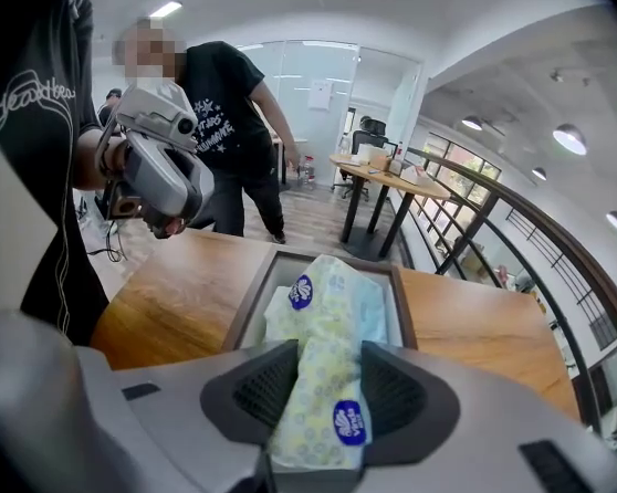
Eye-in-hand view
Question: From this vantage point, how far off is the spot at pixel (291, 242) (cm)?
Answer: about 173.5 centimeters

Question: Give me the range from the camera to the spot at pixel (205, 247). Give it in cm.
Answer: about 31.6 centimeters

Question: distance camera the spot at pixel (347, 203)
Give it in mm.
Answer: about 2699 millimeters

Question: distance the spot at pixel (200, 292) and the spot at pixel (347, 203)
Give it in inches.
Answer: about 106.6 inches

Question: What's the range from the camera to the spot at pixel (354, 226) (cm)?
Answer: about 213.6 centimeters

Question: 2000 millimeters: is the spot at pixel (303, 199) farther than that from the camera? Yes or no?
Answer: yes

